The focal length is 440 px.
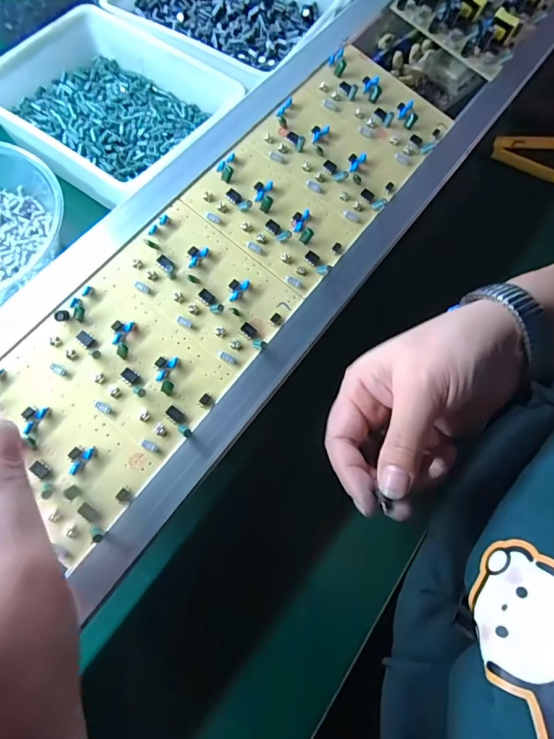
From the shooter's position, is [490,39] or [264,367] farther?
[490,39]

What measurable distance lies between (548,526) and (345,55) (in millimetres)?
362

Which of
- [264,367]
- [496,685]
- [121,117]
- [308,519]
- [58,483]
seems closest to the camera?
[496,685]

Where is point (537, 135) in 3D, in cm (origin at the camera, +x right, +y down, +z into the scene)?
(25.6, -23.1, 43.2)

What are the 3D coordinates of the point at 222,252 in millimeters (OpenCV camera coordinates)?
(-36, -78, 286)

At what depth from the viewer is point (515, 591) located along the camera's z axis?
0.662 ft

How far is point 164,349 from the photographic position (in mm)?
263

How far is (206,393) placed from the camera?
0.261 meters

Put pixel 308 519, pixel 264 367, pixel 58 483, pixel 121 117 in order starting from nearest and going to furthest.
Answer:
pixel 58 483
pixel 264 367
pixel 308 519
pixel 121 117

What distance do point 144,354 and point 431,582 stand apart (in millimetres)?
229

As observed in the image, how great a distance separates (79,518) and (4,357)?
10.1cm

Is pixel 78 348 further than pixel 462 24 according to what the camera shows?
No

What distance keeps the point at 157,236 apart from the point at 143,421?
12.0cm

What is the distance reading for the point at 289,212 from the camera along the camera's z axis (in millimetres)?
299

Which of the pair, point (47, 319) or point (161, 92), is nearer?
point (47, 319)

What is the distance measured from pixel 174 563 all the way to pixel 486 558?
7.86 inches

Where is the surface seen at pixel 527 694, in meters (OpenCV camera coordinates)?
(0.095, 0.123, 0.175)

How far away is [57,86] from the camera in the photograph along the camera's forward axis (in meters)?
0.406

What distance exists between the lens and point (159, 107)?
40.1 centimetres

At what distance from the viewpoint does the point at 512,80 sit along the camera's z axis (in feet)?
1.221

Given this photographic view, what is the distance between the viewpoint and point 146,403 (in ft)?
0.831

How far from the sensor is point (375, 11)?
37.2 centimetres

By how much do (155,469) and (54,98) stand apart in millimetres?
377
